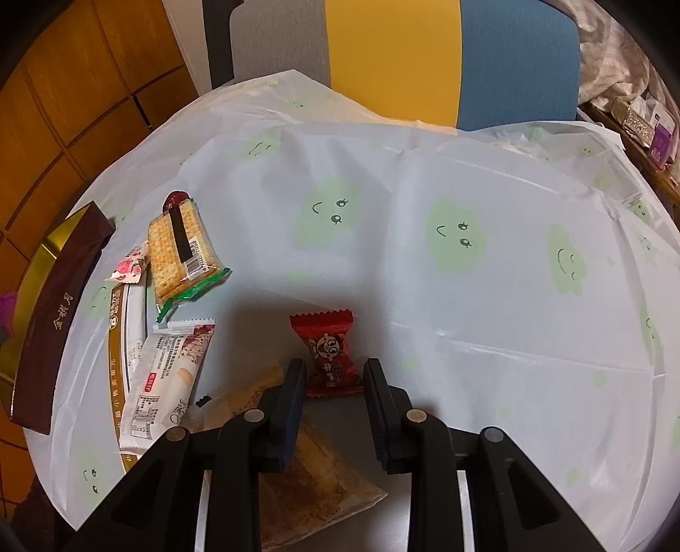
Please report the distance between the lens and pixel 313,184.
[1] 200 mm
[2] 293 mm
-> [1] 200 mm
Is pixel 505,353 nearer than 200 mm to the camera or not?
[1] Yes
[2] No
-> [1] Yes
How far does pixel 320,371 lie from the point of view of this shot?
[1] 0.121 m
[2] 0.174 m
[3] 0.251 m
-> [1] 0.121 m
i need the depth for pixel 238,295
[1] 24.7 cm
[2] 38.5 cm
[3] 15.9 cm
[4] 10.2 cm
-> [3] 15.9 cm
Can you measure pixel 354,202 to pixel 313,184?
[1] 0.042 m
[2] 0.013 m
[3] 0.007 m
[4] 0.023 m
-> [1] 0.042 m
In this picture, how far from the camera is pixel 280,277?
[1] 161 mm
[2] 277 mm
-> [1] 161 mm
